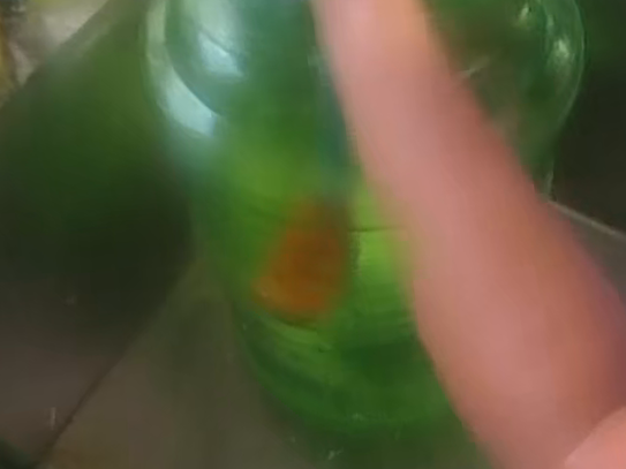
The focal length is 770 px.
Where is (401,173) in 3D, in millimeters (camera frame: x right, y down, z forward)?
(36, -24, 298)

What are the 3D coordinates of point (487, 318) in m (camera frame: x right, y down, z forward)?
(0.063, 0.030, 0.271)

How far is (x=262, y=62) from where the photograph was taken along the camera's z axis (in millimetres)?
396

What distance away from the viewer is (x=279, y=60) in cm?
39.7

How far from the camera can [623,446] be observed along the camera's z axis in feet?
0.787

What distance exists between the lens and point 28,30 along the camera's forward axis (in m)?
0.581

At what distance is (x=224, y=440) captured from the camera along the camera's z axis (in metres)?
0.809

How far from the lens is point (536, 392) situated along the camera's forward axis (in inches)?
10.10

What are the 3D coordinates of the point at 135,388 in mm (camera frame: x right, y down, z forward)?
(-173, 153, 808)

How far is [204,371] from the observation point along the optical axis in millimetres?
840

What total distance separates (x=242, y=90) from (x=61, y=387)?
1.552 feet

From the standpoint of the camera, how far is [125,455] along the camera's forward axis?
773mm

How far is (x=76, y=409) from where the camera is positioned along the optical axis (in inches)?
30.65

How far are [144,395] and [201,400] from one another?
0.057m
